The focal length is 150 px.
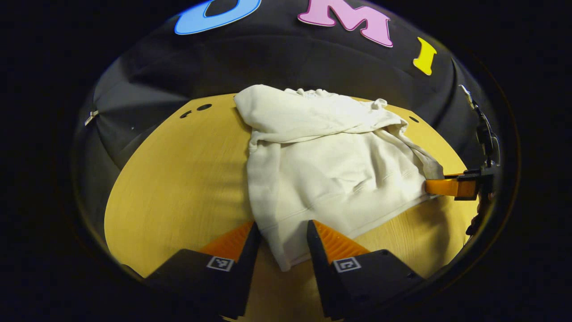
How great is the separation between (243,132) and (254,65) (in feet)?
1.003

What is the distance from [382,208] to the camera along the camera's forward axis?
0.147 metres

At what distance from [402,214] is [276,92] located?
38.3 cm

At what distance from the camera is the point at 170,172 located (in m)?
0.197

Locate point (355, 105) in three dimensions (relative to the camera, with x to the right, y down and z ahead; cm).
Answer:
(21.8, -21.0, 37.1)

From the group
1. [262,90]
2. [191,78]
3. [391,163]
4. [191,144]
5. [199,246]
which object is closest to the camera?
[199,246]

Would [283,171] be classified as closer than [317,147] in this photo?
Yes

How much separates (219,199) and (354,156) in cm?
22.1

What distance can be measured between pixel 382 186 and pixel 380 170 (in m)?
0.035

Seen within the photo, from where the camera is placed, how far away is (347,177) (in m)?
0.192

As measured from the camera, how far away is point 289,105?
295mm

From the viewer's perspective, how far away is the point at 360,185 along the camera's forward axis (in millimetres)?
179

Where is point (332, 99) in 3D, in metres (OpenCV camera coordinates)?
(0.150, -0.241, 0.400)

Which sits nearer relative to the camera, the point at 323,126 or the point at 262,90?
the point at 323,126

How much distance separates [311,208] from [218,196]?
121 millimetres

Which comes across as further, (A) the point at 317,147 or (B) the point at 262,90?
(B) the point at 262,90

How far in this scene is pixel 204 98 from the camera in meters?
0.452

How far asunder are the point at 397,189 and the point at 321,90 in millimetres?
446

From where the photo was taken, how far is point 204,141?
0.842 ft

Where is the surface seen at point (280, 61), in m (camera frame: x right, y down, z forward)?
(-0.016, -0.374, 0.345)

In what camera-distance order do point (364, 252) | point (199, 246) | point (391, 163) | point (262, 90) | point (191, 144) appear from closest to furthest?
point (364, 252)
point (199, 246)
point (391, 163)
point (191, 144)
point (262, 90)

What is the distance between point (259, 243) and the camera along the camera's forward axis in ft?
0.412

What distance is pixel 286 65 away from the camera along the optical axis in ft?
1.176
